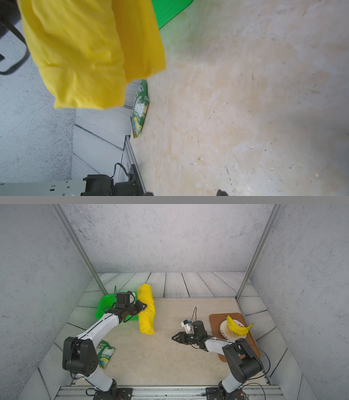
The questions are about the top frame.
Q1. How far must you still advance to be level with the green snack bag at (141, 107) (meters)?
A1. 0.365 meters.

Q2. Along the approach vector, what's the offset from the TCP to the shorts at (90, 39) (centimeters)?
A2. 7.0 centimeters forward.

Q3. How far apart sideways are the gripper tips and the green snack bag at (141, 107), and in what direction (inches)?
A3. It comes to 6.2 inches left.

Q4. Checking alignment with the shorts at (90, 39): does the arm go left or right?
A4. My answer: left.

